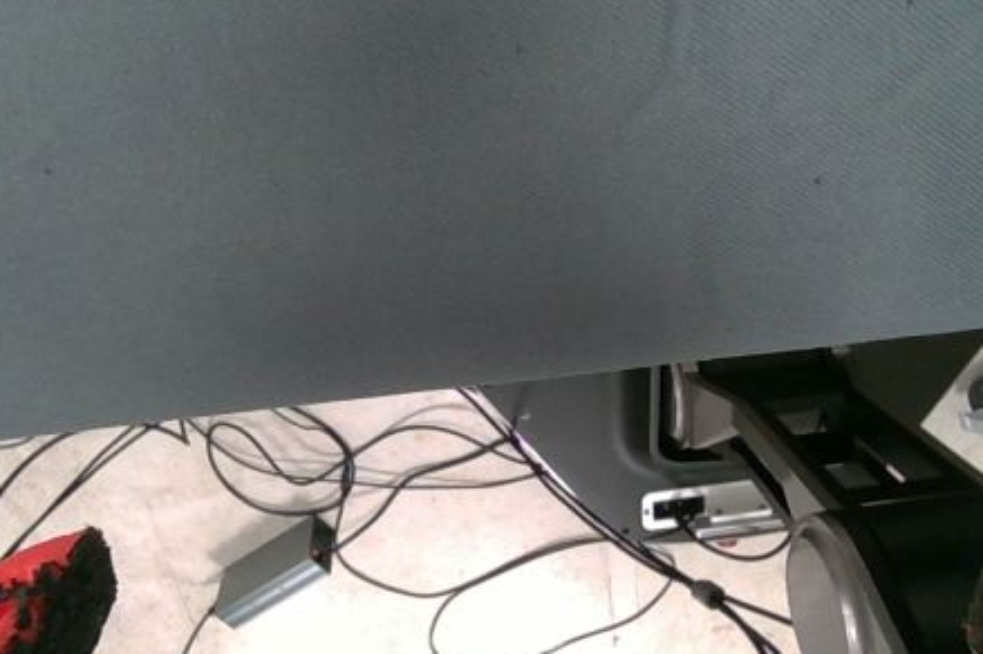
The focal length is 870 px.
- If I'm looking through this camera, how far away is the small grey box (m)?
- It's about 1.35 meters away.
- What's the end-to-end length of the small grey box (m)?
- Roughly 0.22 meters at its longest.
